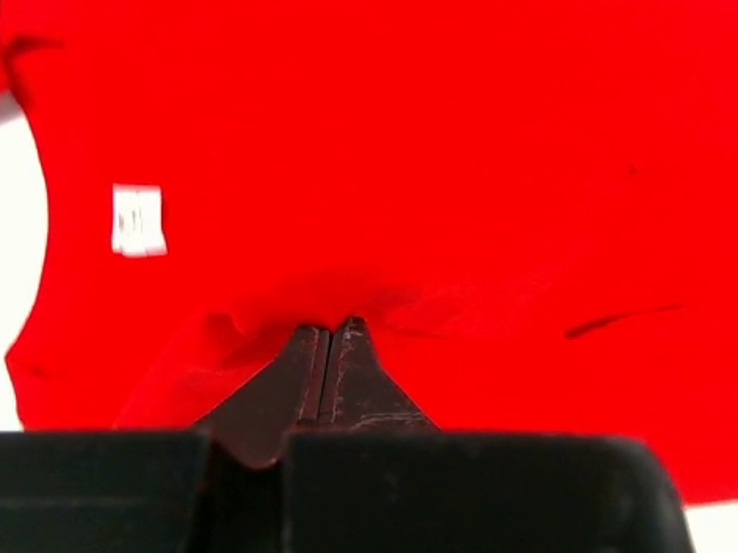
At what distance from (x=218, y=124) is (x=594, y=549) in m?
0.244

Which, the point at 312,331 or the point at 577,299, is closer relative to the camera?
the point at 312,331

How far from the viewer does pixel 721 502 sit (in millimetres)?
269

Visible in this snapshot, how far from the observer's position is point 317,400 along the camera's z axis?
0.094 metres

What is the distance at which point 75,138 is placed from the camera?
0.827 ft

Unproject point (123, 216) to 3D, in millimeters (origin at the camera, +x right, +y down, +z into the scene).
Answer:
(-102, -25, 253)

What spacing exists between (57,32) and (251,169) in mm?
96

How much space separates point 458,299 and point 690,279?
100 mm

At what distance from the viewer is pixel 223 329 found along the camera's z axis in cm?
25.6

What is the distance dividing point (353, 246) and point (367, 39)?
86 millimetres

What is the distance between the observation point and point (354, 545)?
0.104 feet

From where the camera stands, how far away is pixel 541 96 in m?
0.253

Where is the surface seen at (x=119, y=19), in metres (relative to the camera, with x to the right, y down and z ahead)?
(-0.102, -0.105, 0.245)

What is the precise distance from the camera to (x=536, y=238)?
0.252 metres

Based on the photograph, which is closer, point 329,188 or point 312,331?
point 312,331

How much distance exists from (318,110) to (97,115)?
92 mm

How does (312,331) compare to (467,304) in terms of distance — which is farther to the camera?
(467,304)

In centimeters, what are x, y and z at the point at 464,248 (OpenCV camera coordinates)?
(3.9, -1.1, 25.0)

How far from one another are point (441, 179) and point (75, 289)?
160mm

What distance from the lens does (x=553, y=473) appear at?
0.034 meters

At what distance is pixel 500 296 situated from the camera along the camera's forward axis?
0.255 m
